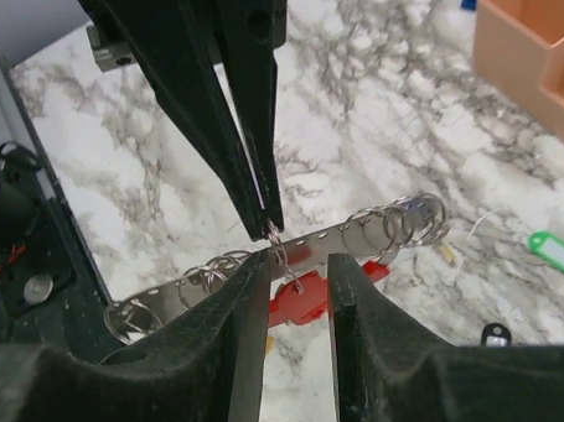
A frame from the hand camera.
Of the spot at pixel (384, 310) and the spot at pixel (176, 62), which lies nearer to the camera?
a. the spot at pixel (384, 310) b. the spot at pixel (176, 62)

a.

Of the spot at pixel (124, 288) and the spot at pixel (279, 288), which lies nearer to the camera?
a. the spot at pixel (124, 288) b. the spot at pixel (279, 288)

b.

What is the distance between the spot at pixel (548, 87) and the spot at pixel (425, 193), measured point to point?
a. 0.08 m b. 0.14 m

b.

Between the spot at pixel (423, 305) and the spot at pixel (384, 310), how far is it?
a. 0.48 m b. 0.32 m

b.

Depth estimate for the spot at pixel (425, 193), please.
a. 1.10 m b. 0.43 m c. 0.69 m

b.

Measure how far the spot at pixel (176, 62) and the spot at pixel (124, 288) are from each other.
a. 0.67 m b. 0.36 m c. 0.10 m d. 0.19 m

b.

Depth estimate for the spot at pixel (548, 87), please.
a. 0.82 m b. 0.20 m c. 0.41 m

c.

Where along the depth axis is the spot at pixel (423, 305), counting from the camera?
a. 0.39 m b. 0.27 m c. 0.56 m d. 0.81 m

a.

